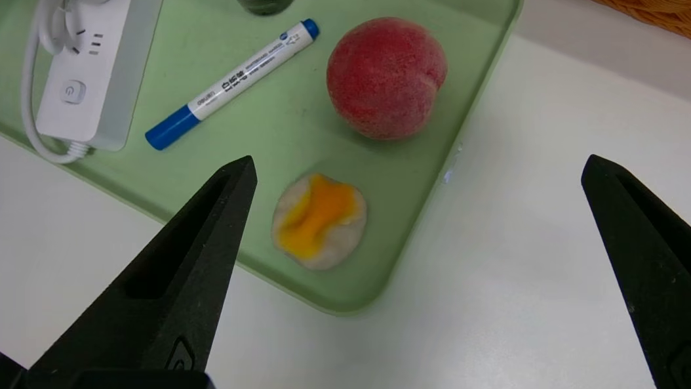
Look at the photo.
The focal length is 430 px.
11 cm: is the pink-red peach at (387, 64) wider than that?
no
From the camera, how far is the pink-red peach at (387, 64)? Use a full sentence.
Relative to the camera, the pink-red peach at (387, 64) sits at a depth of 22.6 cm.
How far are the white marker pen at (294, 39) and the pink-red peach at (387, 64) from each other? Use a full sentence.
Measured in 3D, the distance from the white marker pen at (294, 39) to the pink-red peach at (387, 64) is 10.4 cm.
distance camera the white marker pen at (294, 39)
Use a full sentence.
The camera depth at the white marker pen at (294, 39) is 29.8 cm.
